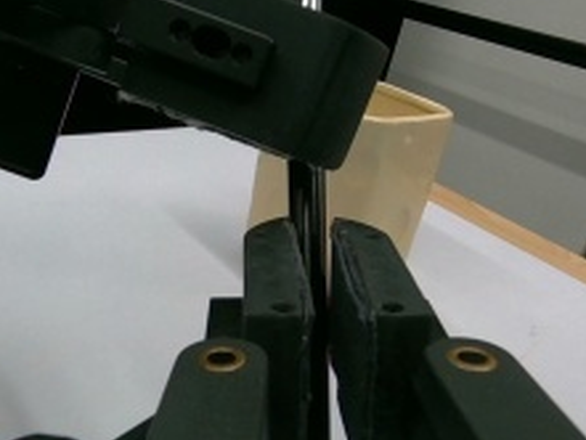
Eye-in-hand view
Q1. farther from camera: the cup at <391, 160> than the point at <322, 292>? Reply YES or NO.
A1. YES.

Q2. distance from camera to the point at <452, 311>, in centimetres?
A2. Maybe 34.5 centimetres.

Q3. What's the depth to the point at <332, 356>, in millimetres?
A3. Around 91 millimetres.

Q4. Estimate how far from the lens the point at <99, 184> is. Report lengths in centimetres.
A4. Roughly 41.1 centimetres.

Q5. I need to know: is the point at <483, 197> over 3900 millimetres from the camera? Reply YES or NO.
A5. NO.

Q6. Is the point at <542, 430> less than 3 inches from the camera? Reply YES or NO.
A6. YES.

